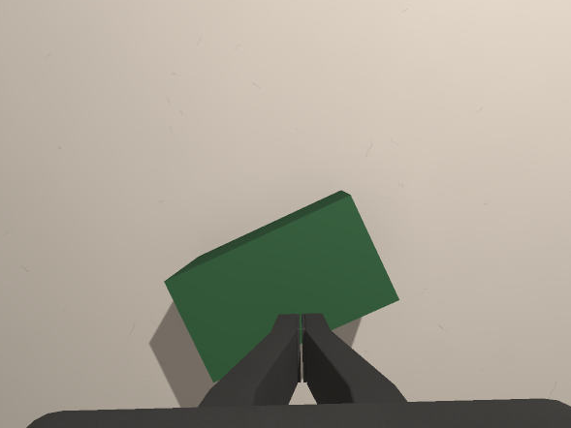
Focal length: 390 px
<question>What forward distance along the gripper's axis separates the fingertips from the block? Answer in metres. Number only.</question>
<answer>0.025</answer>
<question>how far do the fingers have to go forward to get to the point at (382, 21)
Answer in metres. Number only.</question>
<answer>0.080</answer>
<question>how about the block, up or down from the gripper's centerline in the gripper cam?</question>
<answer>up</answer>
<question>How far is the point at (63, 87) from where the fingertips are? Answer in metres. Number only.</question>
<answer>0.211</answer>
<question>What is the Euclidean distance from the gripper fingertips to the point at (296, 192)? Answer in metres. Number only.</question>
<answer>0.101</answer>
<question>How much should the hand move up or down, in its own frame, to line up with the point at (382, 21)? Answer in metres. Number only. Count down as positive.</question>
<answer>-0.160</answer>
